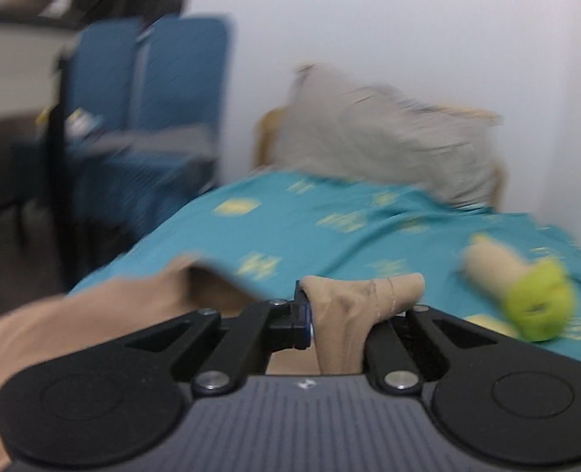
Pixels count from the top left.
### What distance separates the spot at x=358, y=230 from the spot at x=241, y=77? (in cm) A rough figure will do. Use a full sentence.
Measured in 3D, the distance from the spot at x=358, y=230 to the spot at x=241, y=77 is 82 cm.

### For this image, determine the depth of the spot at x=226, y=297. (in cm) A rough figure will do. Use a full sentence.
From the lens, the spot at x=226, y=297 is about 27 cm away.

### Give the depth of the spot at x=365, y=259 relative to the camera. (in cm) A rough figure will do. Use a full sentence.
The camera is separated from the spot at x=365, y=259 by 44 cm.

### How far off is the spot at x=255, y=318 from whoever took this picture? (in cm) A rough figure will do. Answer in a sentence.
The distance between the camera and the spot at x=255, y=318 comes out to 9 cm.

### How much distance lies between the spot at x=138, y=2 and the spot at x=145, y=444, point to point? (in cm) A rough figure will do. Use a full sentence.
A string stretched from the spot at x=138, y=2 to the spot at x=145, y=444 would measure 163 cm.

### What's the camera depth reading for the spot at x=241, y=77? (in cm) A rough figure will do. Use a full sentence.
Relative to the camera, the spot at x=241, y=77 sits at a depth of 106 cm.

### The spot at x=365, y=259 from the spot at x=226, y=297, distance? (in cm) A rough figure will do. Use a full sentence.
The segment joining the spot at x=365, y=259 and the spot at x=226, y=297 has a length of 24 cm.

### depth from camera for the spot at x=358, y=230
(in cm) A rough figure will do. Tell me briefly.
The spot at x=358, y=230 sits 53 cm from the camera.

